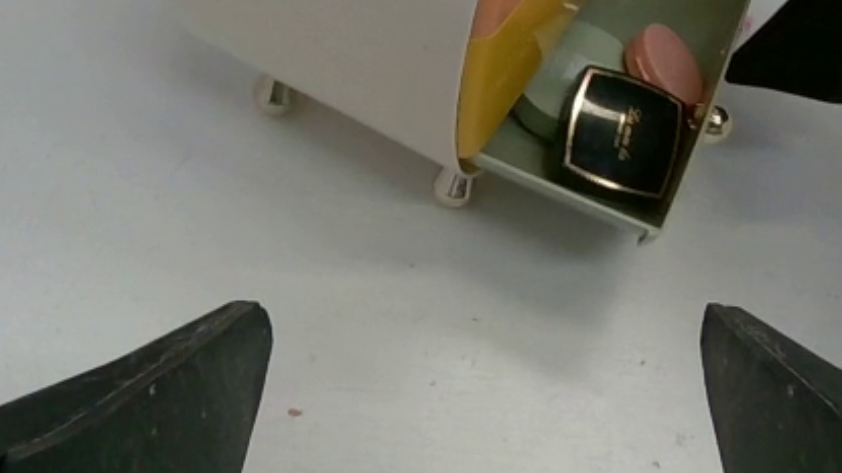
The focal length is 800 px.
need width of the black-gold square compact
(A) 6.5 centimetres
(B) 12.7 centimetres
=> (A)
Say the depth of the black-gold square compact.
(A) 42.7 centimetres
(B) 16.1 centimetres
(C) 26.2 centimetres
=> (A)
